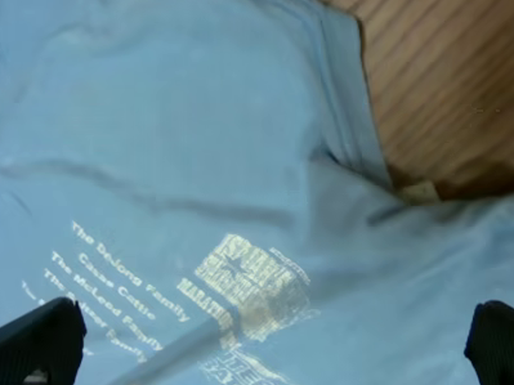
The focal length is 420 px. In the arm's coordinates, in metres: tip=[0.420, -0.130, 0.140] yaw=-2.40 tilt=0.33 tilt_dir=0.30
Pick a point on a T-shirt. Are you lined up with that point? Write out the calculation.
T-shirt: at (138, 74)
Where the gripper would land: (355, 159)
Error right in the image ≈ -0.136 m
Error up in the image ≈ 0.042 m
Image right, in the arm's axes = (cos(yaw), sin(yaw)) = (cos(-2.40), sin(-2.40)) = (-0.737, -0.675)
Image up, in the arm's axes = (-sin(yaw), cos(yaw)) = (0.675, -0.737)
Move = error right × image right + error up × image up = -0.136 × (-0.737, -0.675) + 0.042 × (0.675, -0.737) = (0.129, 0.061) m
New position = tip + move = (0.420, -0.130) + (0.129, 0.061) = (0.549, -0.069) m
Length of the move = √(0.129² + 0.061²) = 0.143 m
Lined up (within 0.02 m)? 0.143 ≥ 0.02, so no
